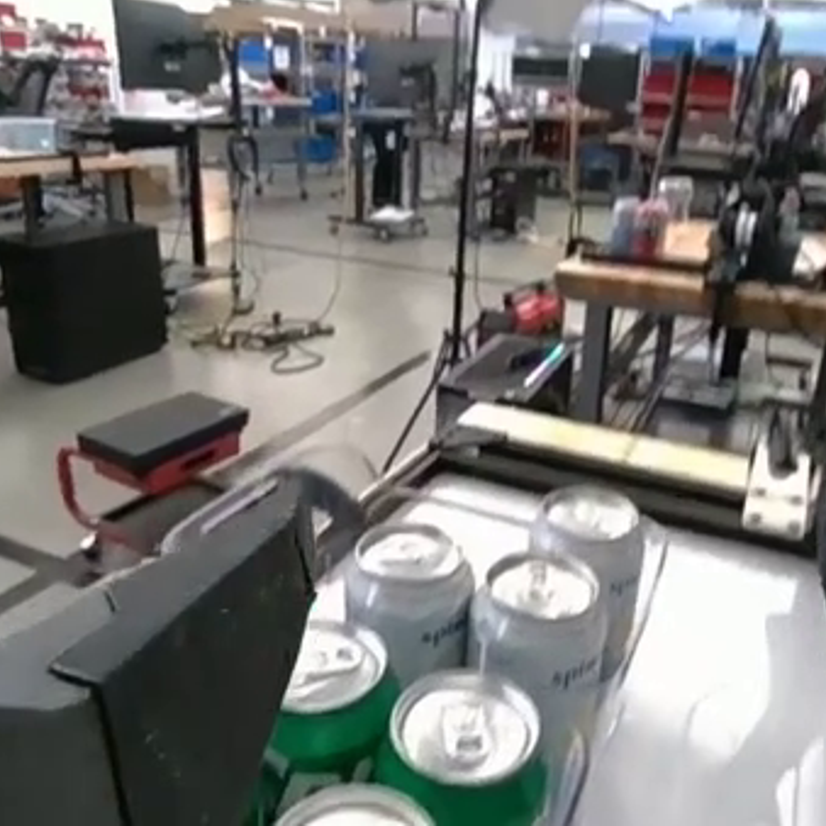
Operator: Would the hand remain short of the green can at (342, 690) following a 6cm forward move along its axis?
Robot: yes
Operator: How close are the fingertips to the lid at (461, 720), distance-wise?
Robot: 20.3cm
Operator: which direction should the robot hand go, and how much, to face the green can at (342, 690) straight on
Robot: 6.9cm to the left; 15.0cm down
